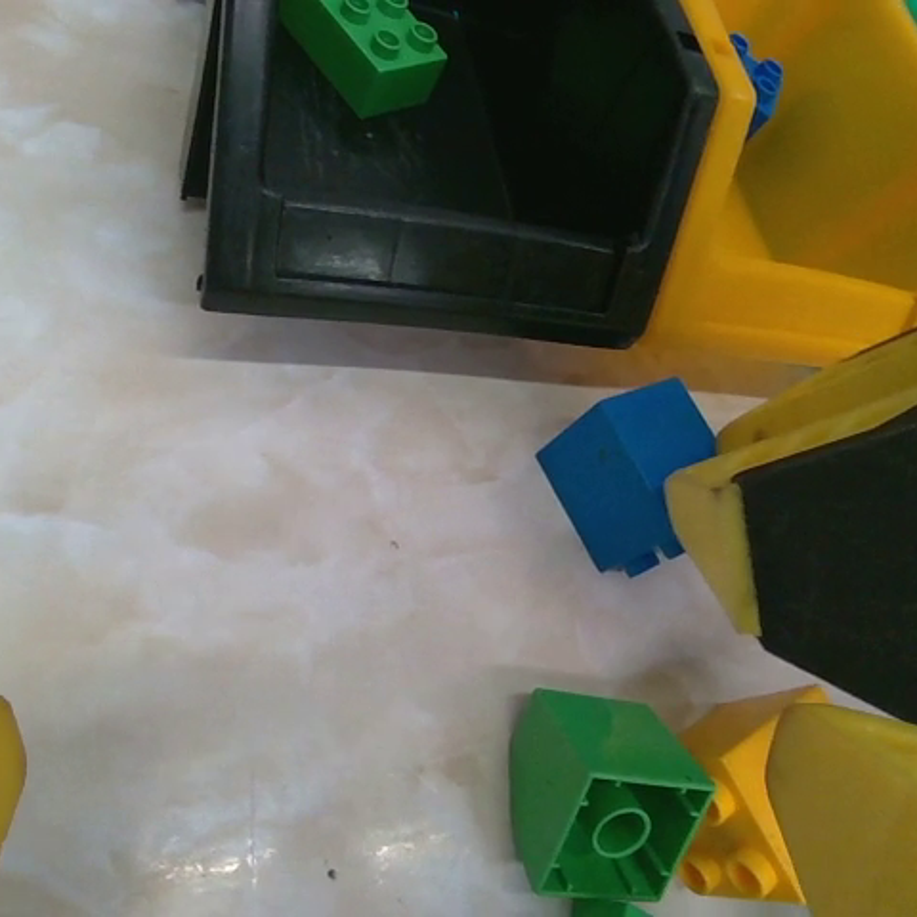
To aim directly at the green lego @ 612,797, the end effector must shift, in its own camera frame, down.
The side-to-side move that centers the gripper on the black bin @ 512,205 is 4 cm right.
On the wrist cam picture, the black bin @ 512,205 is away from where the fingers aim, vertically, by 4 cm up.
The axial distance from the jaws to the black bin @ 512,205 is 20 cm.
From the lens, the green lego @ 612,797 is about 16 cm away.
The side-to-side move that centers the gripper on the green lego @ 612,797 is 5 cm right.
